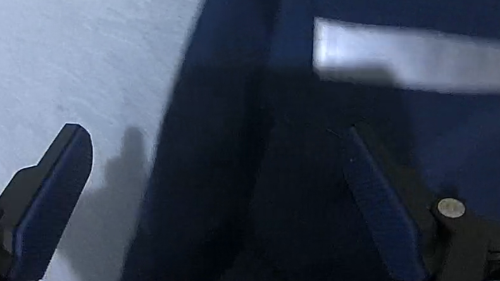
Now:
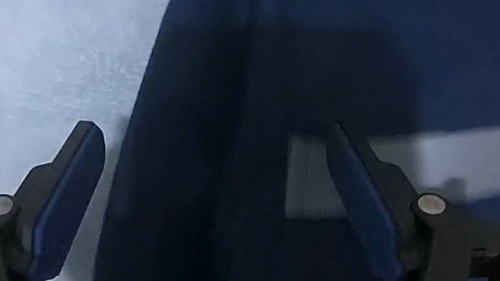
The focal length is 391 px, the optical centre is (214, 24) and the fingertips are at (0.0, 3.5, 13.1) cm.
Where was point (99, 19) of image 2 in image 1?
out of view
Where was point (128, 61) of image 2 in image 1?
[179, 4]
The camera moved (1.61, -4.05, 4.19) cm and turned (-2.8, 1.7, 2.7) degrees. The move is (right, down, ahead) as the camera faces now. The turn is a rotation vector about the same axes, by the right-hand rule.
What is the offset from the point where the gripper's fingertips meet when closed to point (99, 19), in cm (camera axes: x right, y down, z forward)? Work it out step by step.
Match in image 1: out of view, so can't triangulate
Depth by eye ≈ 17.2 cm
Right of the camera ≈ -5.3 cm
Down from the camera ≈ -0.2 cm
Offset = (right, down, depth) − fingertips = (-5.3, -0.2, 17.2) − (0.0, 3.5, 13.1) = (-5.3, -3.7, 4.1) cm
Would closing now pinch that exact spot? no
